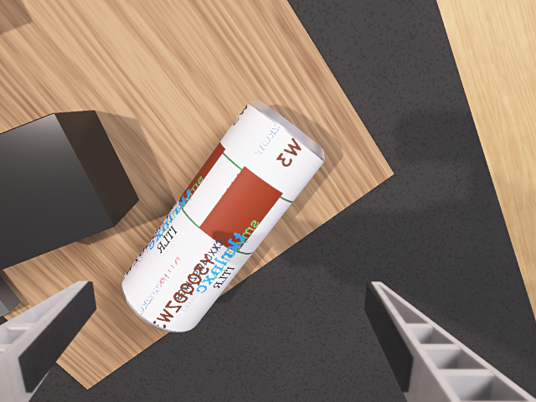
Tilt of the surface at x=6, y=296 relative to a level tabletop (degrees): 90
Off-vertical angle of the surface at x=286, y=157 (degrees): 83
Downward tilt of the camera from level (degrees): 73
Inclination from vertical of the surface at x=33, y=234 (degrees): 90
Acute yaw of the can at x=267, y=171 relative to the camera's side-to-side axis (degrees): 53
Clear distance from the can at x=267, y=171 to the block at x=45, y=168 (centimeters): 1.9
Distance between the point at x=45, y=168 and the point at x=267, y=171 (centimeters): 10.5
